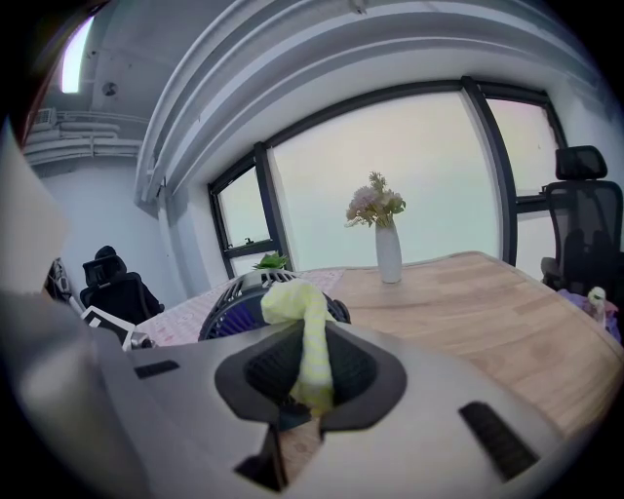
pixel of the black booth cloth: Black booth cloth not visible
camera-nearest of the point at 293,255 and the yellow cloth: The yellow cloth
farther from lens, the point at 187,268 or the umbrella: No umbrella visible
